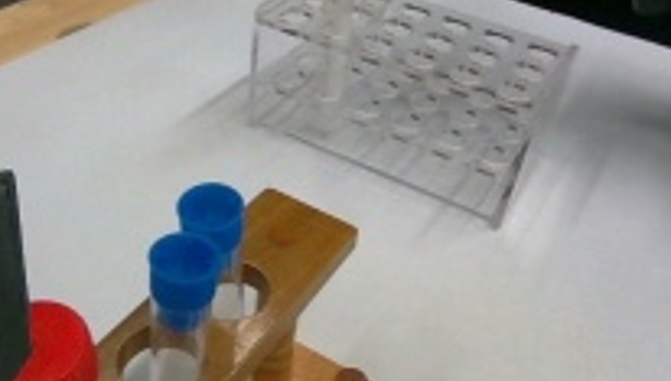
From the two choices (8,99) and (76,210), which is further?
(8,99)

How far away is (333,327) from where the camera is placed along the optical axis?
30.4cm

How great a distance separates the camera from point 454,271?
0.339 meters

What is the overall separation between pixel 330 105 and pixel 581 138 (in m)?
0.163

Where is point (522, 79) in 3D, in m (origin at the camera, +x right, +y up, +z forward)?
(0.090, 0.054, 0.350)

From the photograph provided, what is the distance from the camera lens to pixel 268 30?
1.207ft

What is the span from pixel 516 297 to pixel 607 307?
0.042 meters

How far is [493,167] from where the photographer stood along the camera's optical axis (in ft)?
1.139

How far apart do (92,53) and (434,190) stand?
24.2cm

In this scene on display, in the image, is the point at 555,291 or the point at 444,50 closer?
the point at 555,291

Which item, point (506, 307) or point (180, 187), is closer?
point (506, 307)

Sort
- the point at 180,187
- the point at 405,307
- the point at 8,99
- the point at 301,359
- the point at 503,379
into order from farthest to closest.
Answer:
the point at 8,99 → the point at 180,187 → the point at 405,307 → the point at 503,379 → the point at 301,359

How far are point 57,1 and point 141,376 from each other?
0.449 m

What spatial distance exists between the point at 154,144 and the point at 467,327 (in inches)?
7.60

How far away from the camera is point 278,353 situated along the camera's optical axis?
248mm

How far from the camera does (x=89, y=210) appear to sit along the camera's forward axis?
34.1 cm

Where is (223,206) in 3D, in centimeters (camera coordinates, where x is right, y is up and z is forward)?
(-2.8, -0.4, 17.4)

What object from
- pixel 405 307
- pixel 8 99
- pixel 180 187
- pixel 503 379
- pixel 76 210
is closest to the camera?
pixel 503 379

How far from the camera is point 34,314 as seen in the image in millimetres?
128

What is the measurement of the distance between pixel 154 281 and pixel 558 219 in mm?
273

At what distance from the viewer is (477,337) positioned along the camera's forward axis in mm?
310

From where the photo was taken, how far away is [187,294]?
0.505ft

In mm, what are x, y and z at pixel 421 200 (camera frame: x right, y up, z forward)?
(45, -5, 376)
